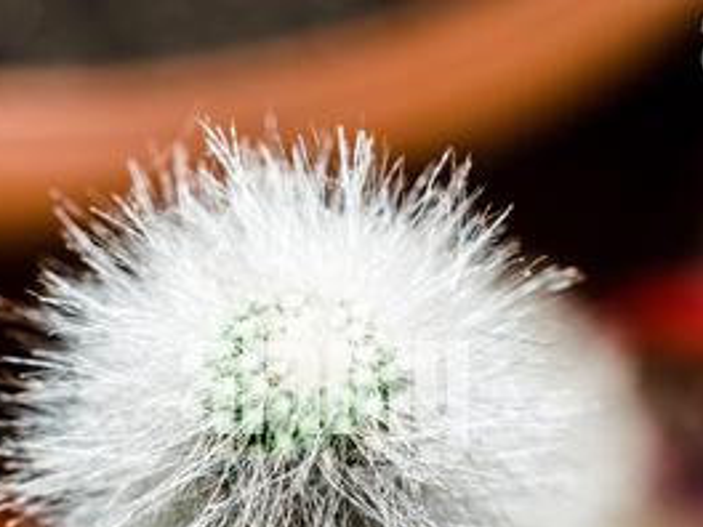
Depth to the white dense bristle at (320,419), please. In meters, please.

0.232 meters

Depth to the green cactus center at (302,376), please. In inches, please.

9.0 inches

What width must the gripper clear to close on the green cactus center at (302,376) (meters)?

0.017 meters

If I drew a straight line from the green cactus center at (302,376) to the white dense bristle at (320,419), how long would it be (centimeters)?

0.5 centimeters

